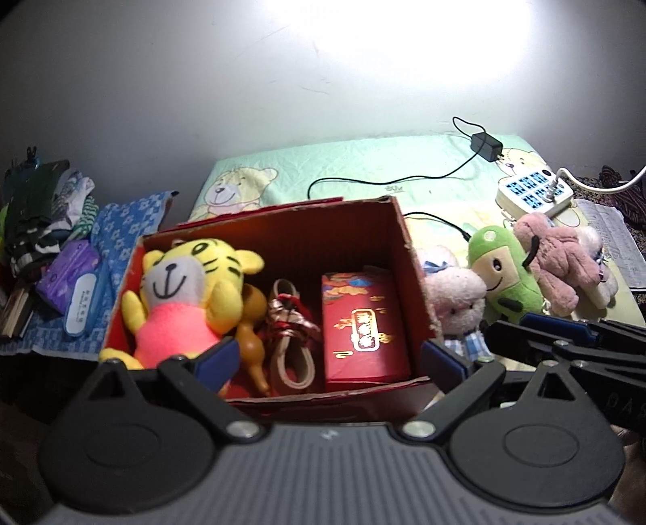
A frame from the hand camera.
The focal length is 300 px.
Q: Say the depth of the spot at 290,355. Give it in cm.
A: ~31.5 centimeters
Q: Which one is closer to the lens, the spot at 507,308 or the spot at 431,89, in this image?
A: the spot at 507,308
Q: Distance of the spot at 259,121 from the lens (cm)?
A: ~59.6 centimeters
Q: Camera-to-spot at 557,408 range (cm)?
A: ~5.6 centimeters
